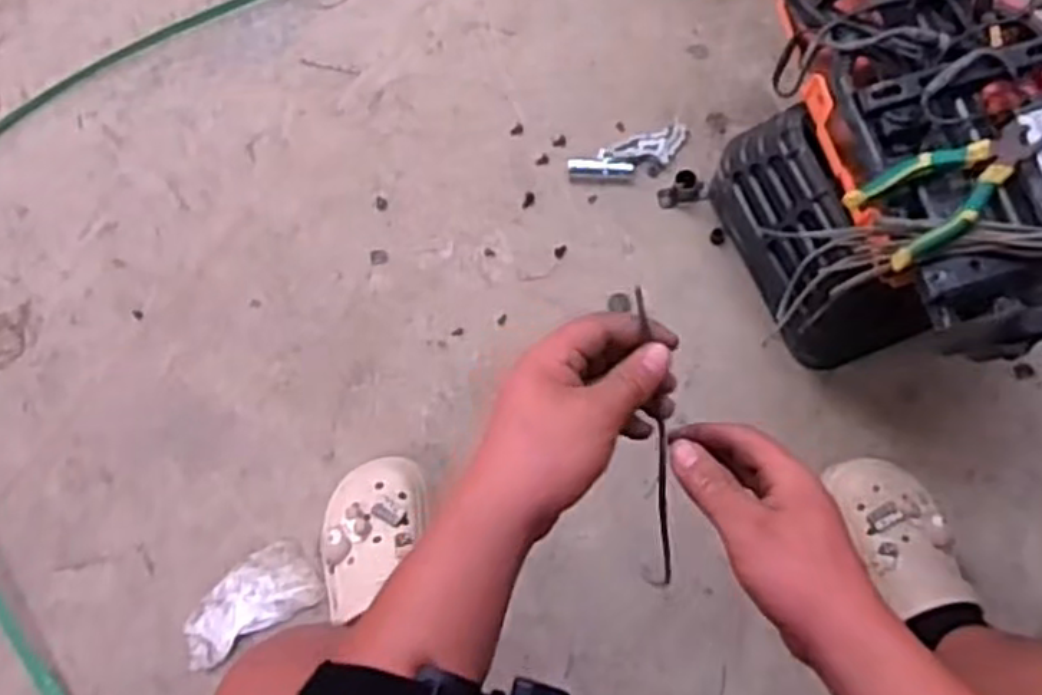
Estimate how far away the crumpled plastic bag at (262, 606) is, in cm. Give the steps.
Edges: (184, 640), (312, 562)
Real span ~ 15.3 cm
Span in pixels = sqrt((312 - 184)**2 + (640 - 562)**2) = 150 px
Focal length ~ 970 px
Depth = focal length * real span / span in pixels = 970 * 15.3 / 150 = 98.9 cm
